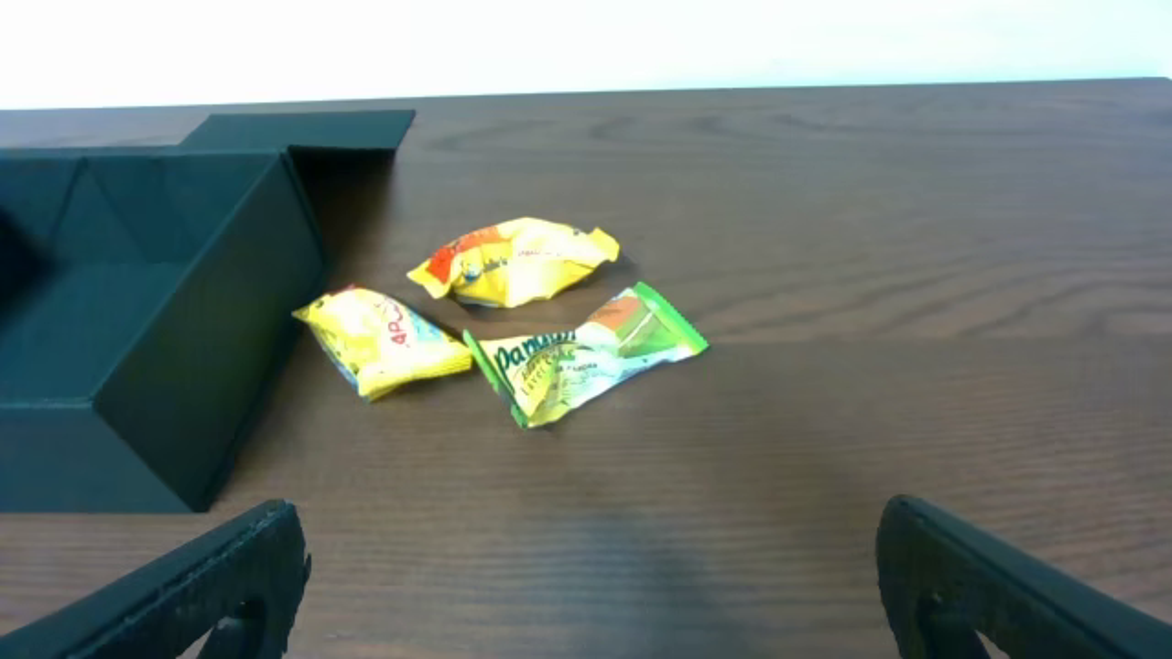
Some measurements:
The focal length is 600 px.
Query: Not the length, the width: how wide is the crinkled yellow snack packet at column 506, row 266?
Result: 4.8 centimeters
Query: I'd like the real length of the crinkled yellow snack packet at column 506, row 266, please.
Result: 11.0 centimeters
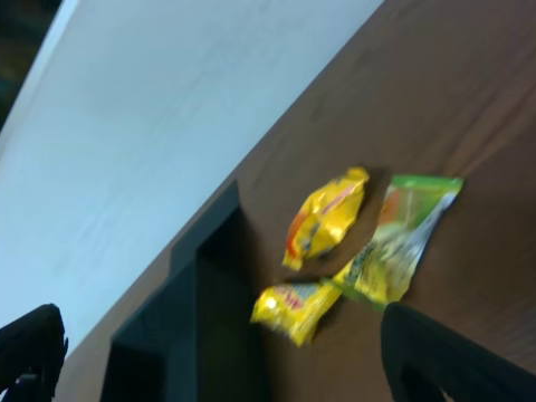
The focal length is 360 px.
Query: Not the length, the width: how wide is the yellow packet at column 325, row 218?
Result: 4.7 centimeters
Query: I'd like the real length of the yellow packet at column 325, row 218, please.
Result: 11.4 centimeters
